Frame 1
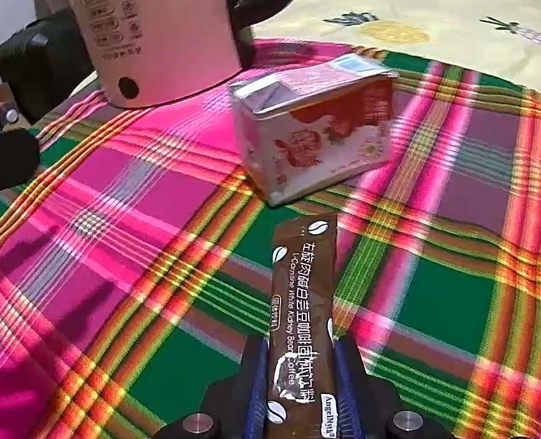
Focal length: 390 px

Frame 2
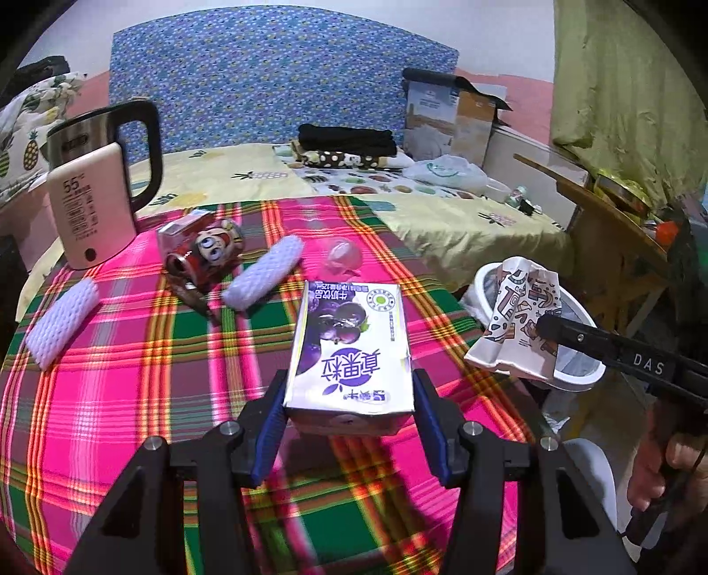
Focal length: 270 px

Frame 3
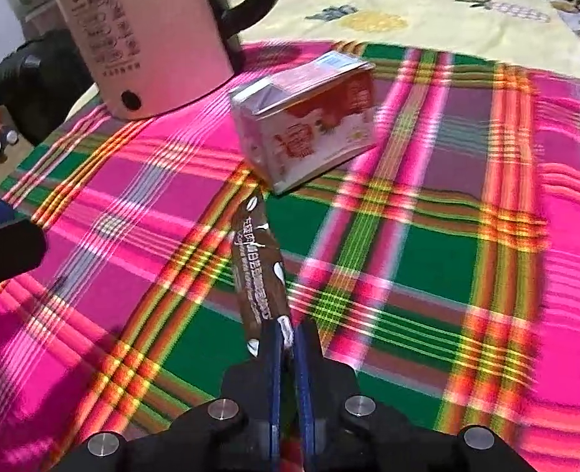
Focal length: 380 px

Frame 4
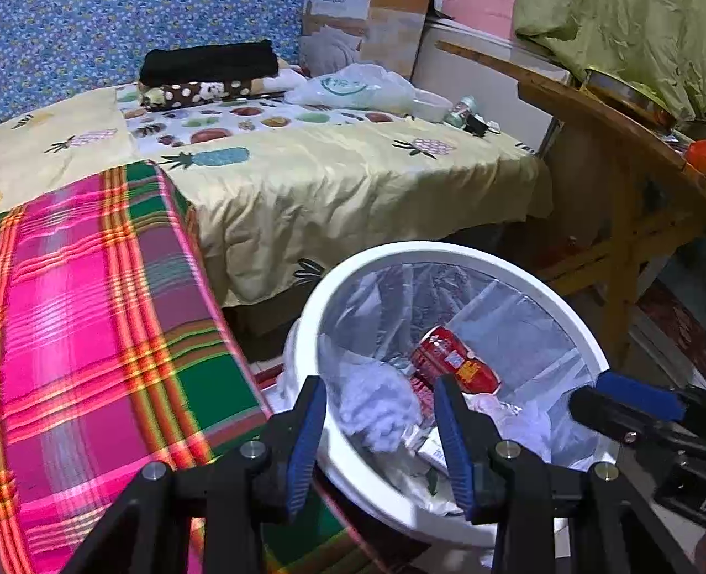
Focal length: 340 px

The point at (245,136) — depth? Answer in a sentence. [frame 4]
From where the picture was taken, the point at (245,136) is about 626 mm away.

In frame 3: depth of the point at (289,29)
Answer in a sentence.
Along the camera's viewing axis, the point at (289,29) is 592 mm out.

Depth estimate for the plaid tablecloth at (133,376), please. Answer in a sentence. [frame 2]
Along the camera's viewing axis, the plaid tablecloth at (133,376) is 166 mm out.

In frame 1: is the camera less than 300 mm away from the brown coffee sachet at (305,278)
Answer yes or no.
Yes

